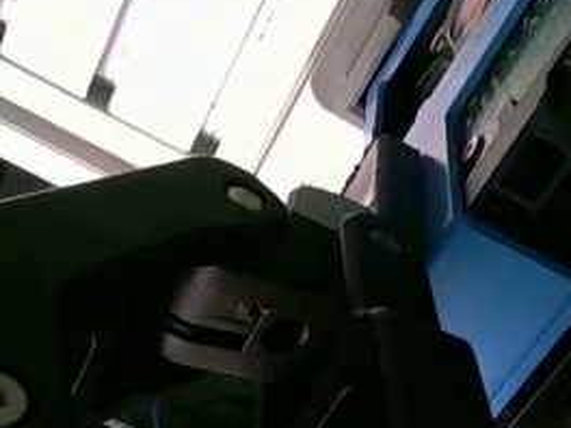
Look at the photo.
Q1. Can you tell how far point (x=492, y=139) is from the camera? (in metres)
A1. 0.126 metres.

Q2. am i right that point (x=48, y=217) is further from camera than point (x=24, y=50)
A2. No.

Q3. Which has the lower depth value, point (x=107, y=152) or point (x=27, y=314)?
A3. Point (x=27, y=314).

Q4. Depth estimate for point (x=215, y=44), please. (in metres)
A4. 0.297 metres.

